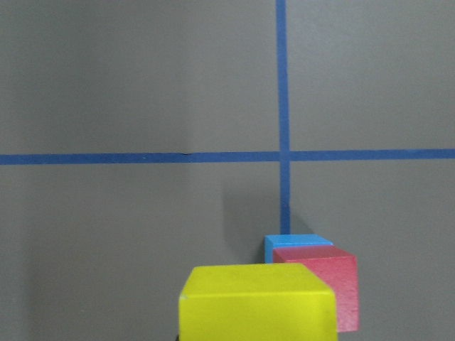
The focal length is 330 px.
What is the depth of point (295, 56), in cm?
32.9
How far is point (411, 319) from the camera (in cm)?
32.1
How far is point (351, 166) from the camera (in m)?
0.33
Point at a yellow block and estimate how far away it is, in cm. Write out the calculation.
Position in the image: (253, 302)
Edges: (179, 302), (335, 302)
Size in pixels = 335 - 179 = 156 px
Real size ~ 5.6 cm
Distance from the camera = focal length * real size / size in pixels = 330 * 5.6 / 156 = 11.8 cm
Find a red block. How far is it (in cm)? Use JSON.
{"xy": [330, 263], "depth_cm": 23.3}
